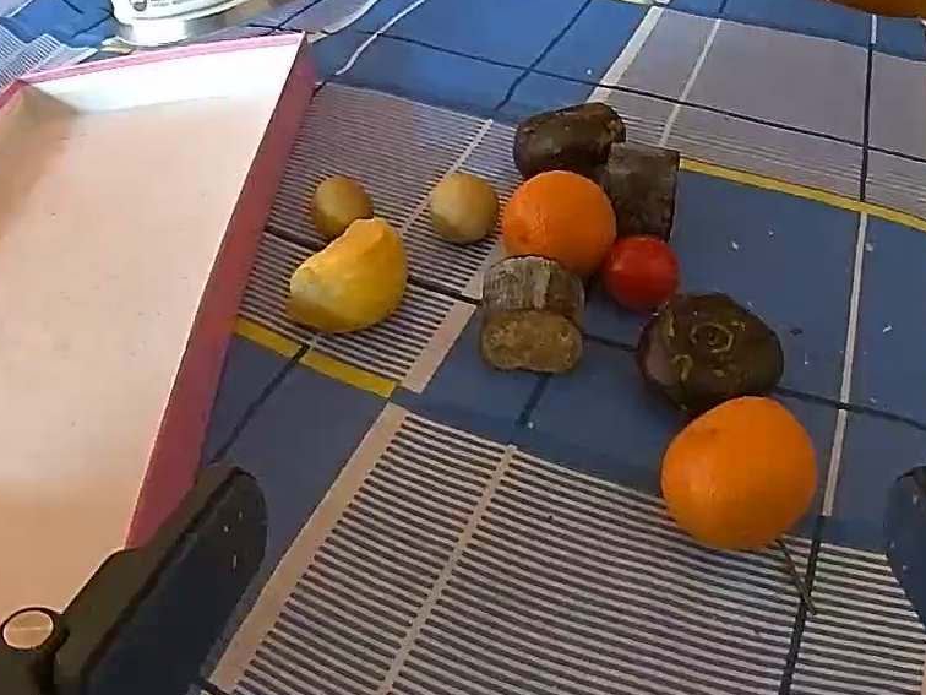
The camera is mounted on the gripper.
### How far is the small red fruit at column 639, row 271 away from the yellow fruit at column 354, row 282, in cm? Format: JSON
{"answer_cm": 9.6}

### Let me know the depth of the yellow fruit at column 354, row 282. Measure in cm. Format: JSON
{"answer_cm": 24.1}

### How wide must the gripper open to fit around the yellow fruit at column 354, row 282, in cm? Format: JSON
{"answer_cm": 3.0}

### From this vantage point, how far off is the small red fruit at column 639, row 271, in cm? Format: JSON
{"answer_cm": 25.8}

